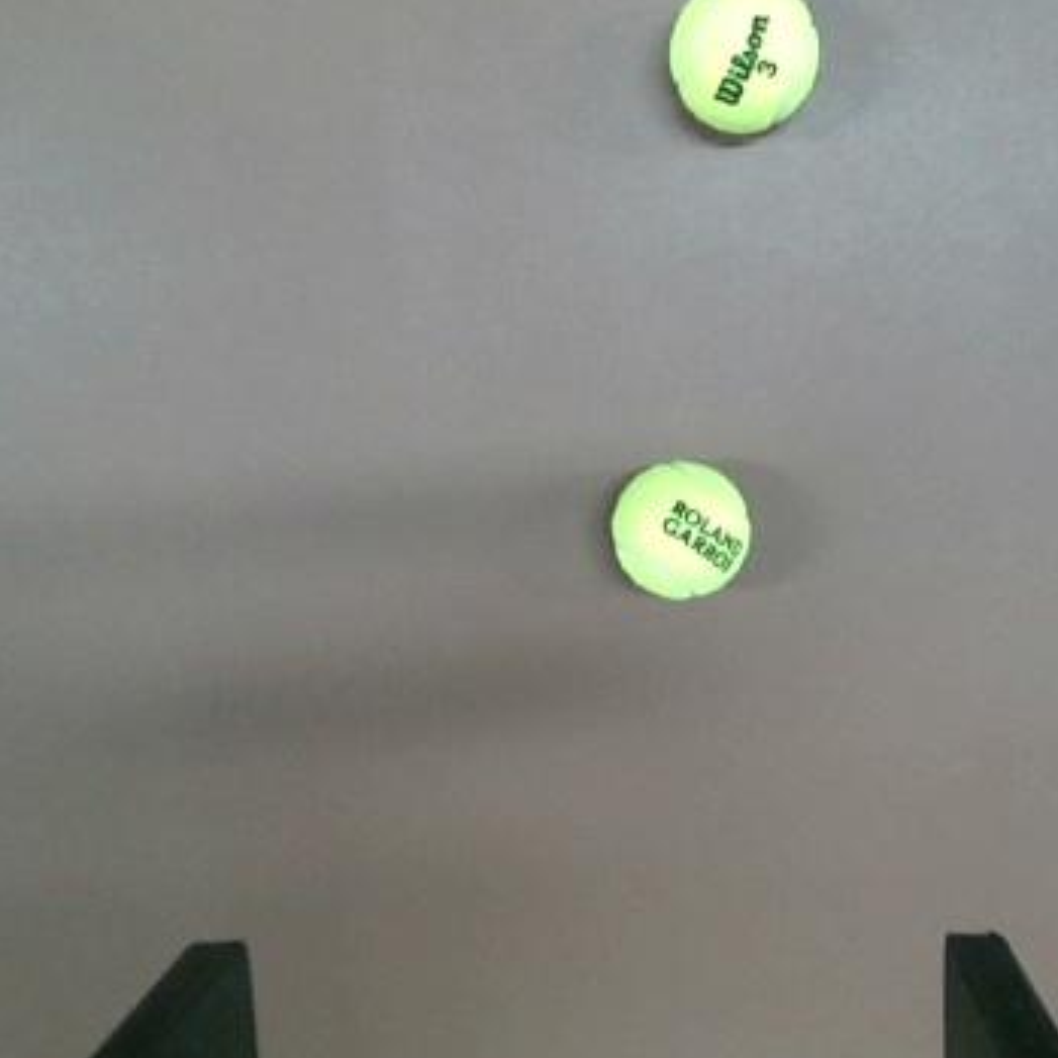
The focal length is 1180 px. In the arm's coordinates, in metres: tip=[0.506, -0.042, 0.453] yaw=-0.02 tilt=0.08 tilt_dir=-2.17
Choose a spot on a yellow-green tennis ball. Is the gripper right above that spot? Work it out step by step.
Yellow-green tennis ball: at (747, 37)
Spot straight below the gripper: (684, 495)
Gap right in the picture ≈ 0.031 m
Gap up in the picture ≈ 0.206 m
Picture right, in the arm's axes = (cos(yaw), sin(yaw)) = (cos(-0.02), sin(-0.02)) = (1.000, -0.020)
Picture up, in the arm's axes = (-sin(yaw), cos(yaw)) = (0.020, 1.000)
Move = gap right × picture right + gap up × picture up = 0.031 × (1.000, -0.020) + 0.206 × (0.020, 1.000) = (0.035, 0.205) m
Goal = tip + move = (0.506, -0.042) + (0.035, 0.205) = (0.541, 0.163) m
Length of the move = √(0.035² + 0.205²) = 0.208 m
Lined up (within 0.02 m)? 0.208 ≥ 0.02, so no
